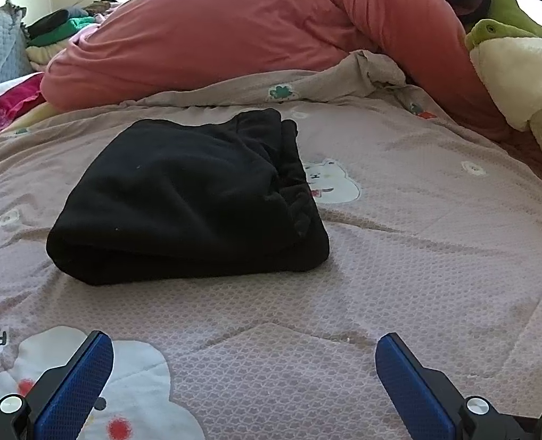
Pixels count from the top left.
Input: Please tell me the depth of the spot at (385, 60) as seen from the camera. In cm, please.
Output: 51.3 cm
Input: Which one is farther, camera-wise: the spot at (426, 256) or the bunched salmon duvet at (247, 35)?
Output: The bunched salmon duvet at (247, 35)
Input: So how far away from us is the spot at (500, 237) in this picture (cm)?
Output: 24.3 cm
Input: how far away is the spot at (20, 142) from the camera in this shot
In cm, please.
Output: 46.9 cm
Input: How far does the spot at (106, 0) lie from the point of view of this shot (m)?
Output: 2.064 m
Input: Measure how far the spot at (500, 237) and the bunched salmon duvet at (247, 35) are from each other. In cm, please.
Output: 51.1 cm
